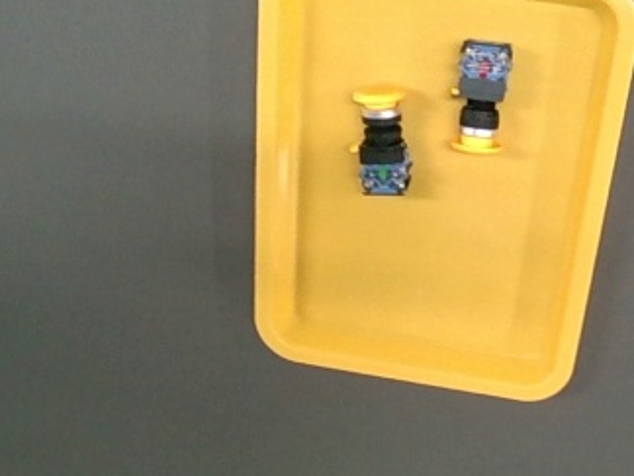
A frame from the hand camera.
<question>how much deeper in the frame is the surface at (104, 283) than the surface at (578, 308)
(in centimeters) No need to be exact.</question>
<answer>Depth difference is 15 centimetres.</answer>
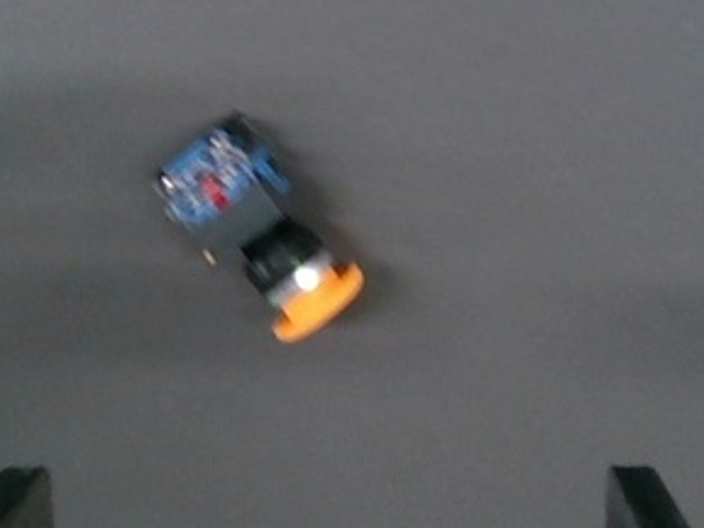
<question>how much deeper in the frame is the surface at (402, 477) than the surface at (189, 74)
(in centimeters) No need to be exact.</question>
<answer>Depth difference is 5 centimetres.</answer>
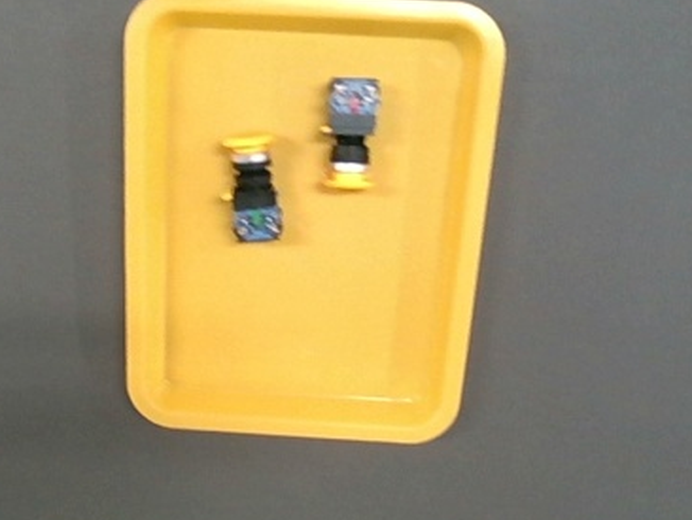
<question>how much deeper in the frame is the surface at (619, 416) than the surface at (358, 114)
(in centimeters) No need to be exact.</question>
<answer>Depth difference is 10 centimetres.</answer>
